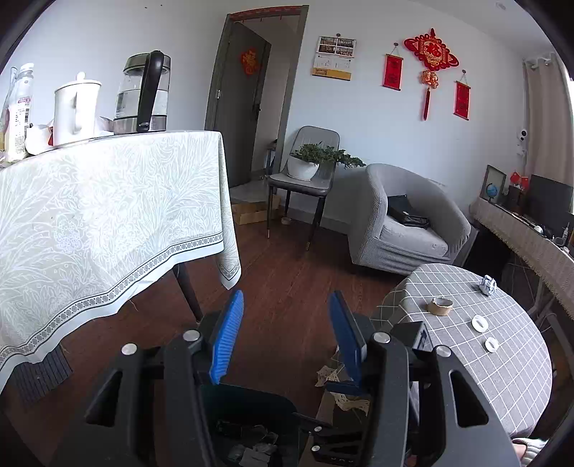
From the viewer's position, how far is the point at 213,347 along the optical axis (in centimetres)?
7.4

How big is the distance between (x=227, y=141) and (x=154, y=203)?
2.247 meters

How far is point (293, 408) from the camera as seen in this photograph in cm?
34.4

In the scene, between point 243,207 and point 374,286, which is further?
point 243,207

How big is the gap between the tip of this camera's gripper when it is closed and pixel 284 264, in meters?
1.195

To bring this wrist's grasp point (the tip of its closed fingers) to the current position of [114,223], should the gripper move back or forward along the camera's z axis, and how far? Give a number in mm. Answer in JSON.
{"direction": "forward", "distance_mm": 142}

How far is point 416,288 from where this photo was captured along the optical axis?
1.206ft

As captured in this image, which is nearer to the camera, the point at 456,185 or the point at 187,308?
the point at 187,308

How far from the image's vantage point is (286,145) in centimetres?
175.7

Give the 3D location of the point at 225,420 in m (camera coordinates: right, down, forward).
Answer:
(-0.170, 0.521, 0.454)

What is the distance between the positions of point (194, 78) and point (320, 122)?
49.05 inches

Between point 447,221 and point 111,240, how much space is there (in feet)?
5.139

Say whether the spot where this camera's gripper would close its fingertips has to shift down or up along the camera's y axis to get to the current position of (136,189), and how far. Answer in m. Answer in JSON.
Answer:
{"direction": "up", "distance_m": 0.115}

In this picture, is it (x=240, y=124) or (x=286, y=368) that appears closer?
(x=286, y=368)

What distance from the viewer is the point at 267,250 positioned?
1.443 meters

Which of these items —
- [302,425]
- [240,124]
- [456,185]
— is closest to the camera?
[302,425]

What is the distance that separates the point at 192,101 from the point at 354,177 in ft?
5.315

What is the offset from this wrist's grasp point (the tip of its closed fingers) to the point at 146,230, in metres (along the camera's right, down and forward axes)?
(-0.253, -0.048, 0.217)

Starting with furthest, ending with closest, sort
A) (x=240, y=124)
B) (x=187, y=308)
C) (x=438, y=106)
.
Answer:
(x=240, y=124)
(x=438, y=106)
(x=187, y=308)

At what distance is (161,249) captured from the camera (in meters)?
0.399

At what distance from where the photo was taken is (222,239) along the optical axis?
0.532 metres

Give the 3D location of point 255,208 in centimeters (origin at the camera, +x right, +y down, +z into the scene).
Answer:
(-25.3, -24.7, 185.0)

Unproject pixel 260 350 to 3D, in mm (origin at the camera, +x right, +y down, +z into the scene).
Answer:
(-95, 428, 761)

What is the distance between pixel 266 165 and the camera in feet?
10.048

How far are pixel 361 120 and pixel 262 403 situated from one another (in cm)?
180.3

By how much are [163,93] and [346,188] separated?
1.507 m

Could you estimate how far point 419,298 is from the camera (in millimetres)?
339
